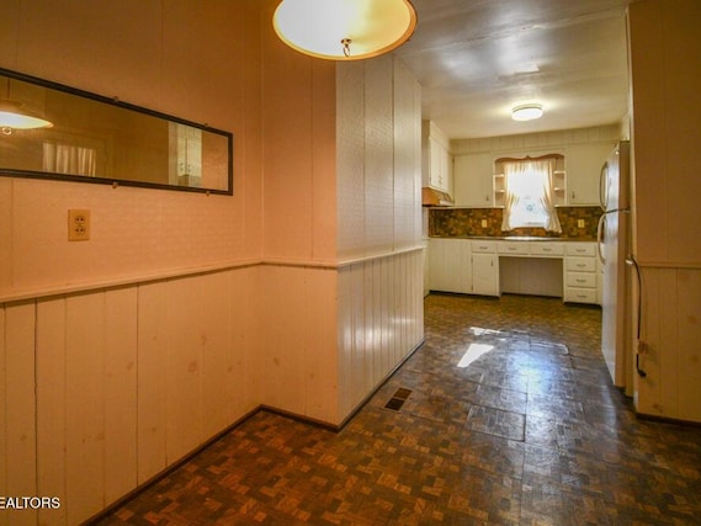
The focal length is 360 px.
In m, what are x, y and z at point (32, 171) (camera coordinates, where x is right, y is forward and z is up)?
(-1.08, 1.19, 0.31)

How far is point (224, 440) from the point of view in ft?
6.40

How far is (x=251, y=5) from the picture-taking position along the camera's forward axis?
207cm

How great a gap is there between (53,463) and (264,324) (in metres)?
1.16

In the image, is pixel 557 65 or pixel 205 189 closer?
pixel 205 189

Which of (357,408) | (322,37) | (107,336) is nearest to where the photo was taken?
(322,37)

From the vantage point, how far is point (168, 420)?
1.68 metres

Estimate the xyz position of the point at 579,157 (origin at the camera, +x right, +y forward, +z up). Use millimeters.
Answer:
(3409, 5368, 1580)

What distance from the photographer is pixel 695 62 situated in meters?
2.09

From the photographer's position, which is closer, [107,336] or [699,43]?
[107,336]

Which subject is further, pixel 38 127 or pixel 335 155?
pixel 335 155

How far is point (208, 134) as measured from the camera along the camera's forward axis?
185 cm

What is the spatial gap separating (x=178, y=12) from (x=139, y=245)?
1.12 meters

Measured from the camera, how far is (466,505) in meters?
1.51

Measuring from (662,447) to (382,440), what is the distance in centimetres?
148

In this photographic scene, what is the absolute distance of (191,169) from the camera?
1757mm

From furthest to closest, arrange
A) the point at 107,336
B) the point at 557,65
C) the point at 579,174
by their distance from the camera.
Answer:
the point at 579,174 → the point at 557,65 → the point at 107,336

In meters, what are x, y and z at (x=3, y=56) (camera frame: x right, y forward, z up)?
(-1.11, 1.11, 0.66)

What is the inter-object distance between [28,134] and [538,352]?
3.75m

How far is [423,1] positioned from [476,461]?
2.60m

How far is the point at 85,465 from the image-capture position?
1.36 m

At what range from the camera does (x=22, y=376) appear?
119cm

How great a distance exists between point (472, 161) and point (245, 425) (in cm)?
546
